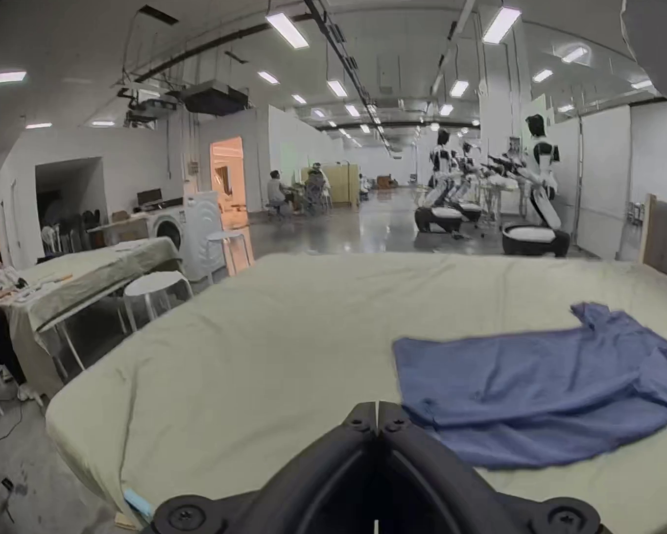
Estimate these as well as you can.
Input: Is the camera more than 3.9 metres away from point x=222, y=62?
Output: Yep
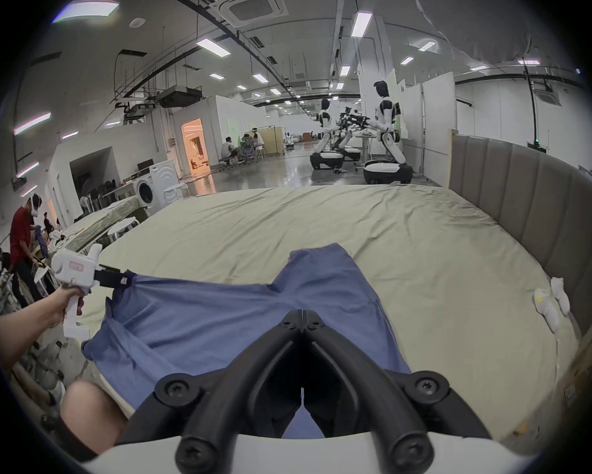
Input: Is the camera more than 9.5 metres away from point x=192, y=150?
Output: Nope
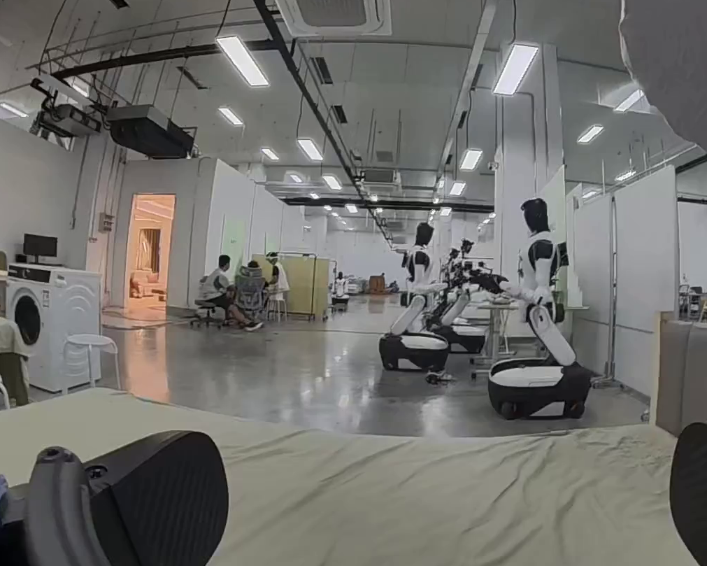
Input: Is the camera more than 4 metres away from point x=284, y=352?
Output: Yep
